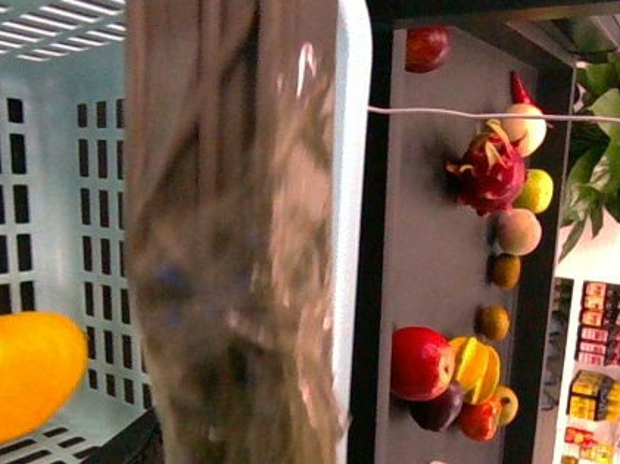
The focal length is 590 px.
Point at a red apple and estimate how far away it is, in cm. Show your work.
Location: (423, 357)
Opposite edges: (422, 327), (422, 399)
Span in the image = 399 − 327 = 72 px
Physical span ≈ 9.6 cm
Distance from the camera = focal length × physical span / span in the image = 590 × 9.6 / 72 = 78.7 cm
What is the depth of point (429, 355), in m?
0.768
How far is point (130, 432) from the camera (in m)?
0.088
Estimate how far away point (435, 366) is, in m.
0.768
